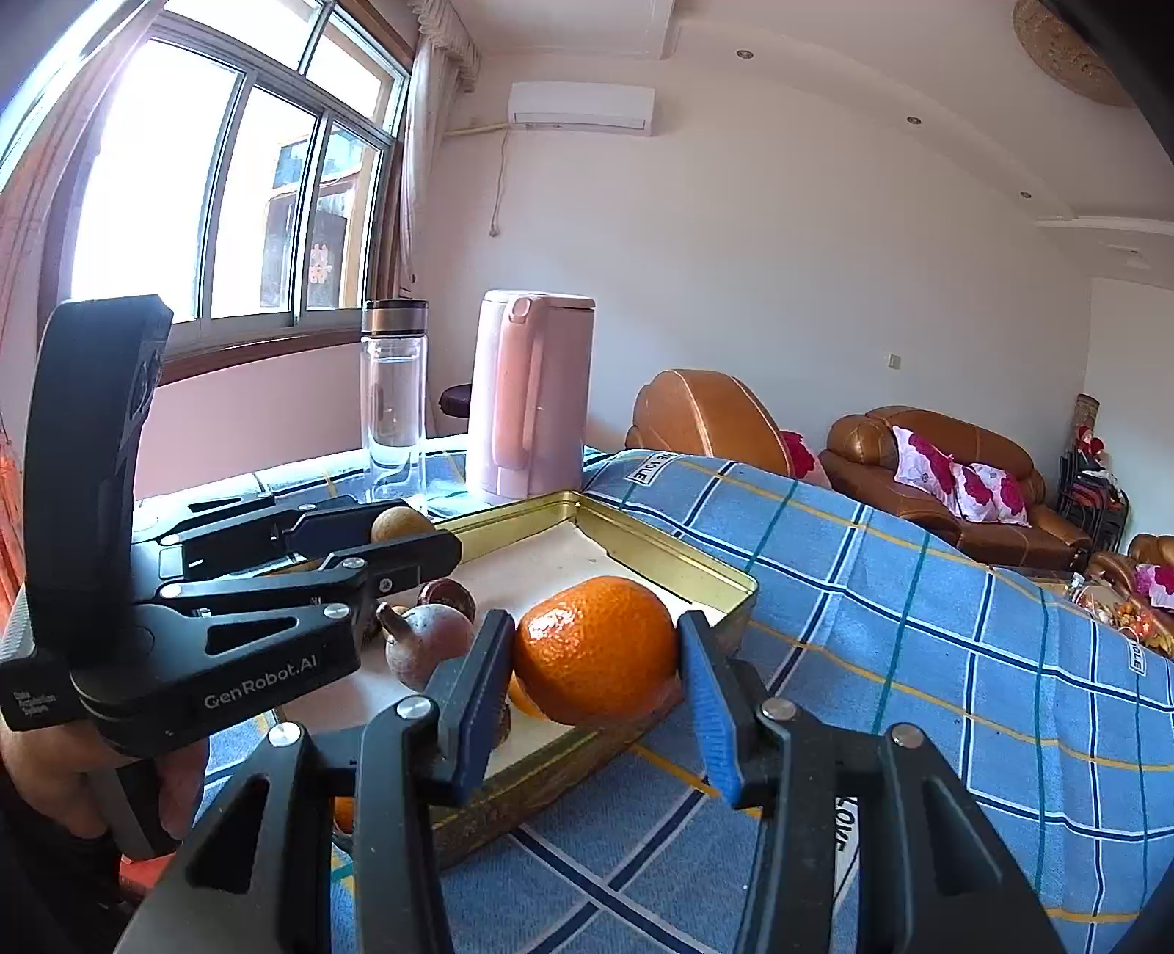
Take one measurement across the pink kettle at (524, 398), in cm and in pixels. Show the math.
Physical span ≈ 12.6 cm
Endpoints: (471, 394), (586, 403)
Apparent span = √((586 − 471)² + (403 − 394)²) = 115 px
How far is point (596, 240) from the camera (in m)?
2.17
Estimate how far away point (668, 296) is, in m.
2.28
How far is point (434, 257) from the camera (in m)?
2.21
